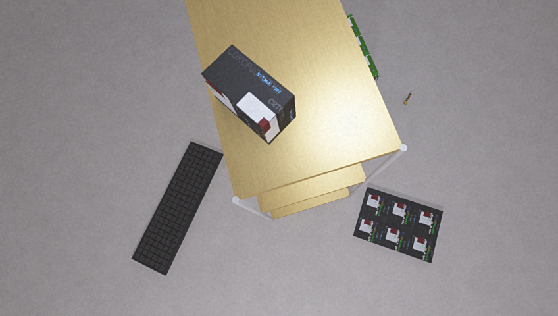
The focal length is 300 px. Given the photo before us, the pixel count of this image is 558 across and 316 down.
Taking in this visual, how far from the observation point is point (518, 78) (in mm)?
1040

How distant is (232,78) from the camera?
41.4cm

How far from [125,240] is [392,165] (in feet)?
3.051

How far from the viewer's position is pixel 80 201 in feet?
3.471

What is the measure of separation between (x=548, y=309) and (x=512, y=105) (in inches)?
24.97

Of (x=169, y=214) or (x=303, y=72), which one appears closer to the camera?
(x=303, y=72)

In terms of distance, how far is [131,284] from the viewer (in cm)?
97.2

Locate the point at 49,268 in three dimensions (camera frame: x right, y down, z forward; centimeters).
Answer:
(-77.2, 37.0, 100.7)

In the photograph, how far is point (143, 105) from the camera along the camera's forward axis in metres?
1.134

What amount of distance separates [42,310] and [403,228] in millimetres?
1189

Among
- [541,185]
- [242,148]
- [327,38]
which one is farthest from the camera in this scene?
[541,185]

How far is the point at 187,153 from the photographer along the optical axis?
1.055 m

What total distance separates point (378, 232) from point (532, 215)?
0.474m

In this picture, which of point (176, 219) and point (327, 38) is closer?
point (327, 38)

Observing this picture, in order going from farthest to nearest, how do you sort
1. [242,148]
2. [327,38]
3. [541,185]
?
[541,185], [327,38], [242,148]

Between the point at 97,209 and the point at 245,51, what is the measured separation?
2.839 ft

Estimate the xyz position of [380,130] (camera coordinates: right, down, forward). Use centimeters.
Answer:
(15.5, -4.3, 45.7)

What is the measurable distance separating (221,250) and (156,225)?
0.234 m

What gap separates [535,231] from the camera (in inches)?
35.94

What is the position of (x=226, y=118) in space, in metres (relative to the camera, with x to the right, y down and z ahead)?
(-0.085, -0.063, 0.483)

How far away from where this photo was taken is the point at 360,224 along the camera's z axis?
0.946 metres

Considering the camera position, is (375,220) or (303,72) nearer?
(303,72)

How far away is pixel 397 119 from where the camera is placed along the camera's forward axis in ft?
3.406
